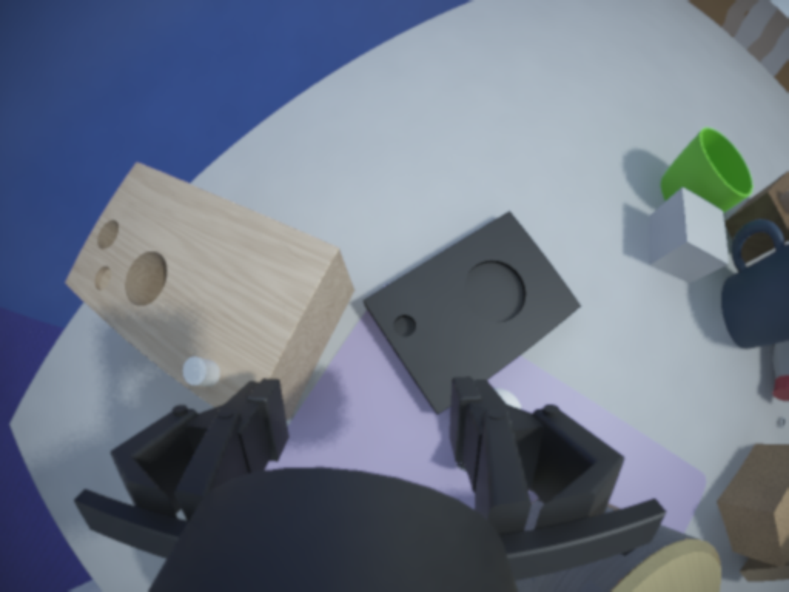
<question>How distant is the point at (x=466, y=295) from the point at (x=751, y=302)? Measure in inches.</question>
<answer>9.0 inches</answer>
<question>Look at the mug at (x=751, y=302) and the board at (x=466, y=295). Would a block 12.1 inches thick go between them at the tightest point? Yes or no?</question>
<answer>No</answer>
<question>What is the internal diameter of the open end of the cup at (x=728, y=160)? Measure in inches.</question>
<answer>2.4 inches</answer>
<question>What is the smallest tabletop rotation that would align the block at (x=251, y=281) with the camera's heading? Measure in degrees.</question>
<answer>64°</answer>
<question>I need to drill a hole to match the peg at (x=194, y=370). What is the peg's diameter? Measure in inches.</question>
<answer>0.4 inches</answer>
